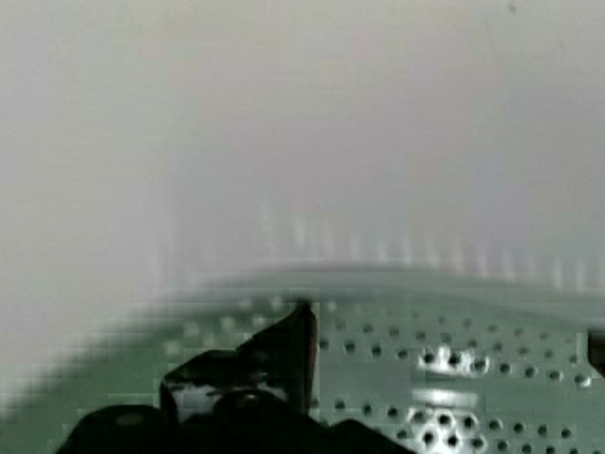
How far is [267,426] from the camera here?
0.097 metres

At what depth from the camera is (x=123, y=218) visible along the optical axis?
20.3 cm

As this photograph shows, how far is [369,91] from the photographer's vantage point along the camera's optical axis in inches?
7.74

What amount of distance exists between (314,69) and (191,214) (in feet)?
0.213

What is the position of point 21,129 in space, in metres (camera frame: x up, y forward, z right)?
(0.034, 0.207, -0.096)

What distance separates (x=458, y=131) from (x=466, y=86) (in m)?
0.015

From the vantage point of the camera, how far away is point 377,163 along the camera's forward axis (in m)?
0.197

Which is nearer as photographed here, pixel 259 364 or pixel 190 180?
pixel 259 364

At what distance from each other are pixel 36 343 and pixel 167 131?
3.36 inches

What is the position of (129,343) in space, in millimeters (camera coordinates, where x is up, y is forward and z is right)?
(-40, 204, -59)

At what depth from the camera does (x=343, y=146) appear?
198 millimetres

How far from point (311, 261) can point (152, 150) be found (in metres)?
0.066

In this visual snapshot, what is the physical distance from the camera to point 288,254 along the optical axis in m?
0.201

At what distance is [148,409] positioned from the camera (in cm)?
10.1

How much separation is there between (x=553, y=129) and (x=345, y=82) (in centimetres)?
7.2

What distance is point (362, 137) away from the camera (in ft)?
0.648

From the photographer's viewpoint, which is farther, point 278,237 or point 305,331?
point 278,237

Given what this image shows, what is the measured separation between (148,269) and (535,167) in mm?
136

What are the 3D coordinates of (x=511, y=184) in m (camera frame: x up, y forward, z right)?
(0.014, 0.194, 0.071)

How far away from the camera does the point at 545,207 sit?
7.62 inches

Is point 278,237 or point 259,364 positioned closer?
point 259,364
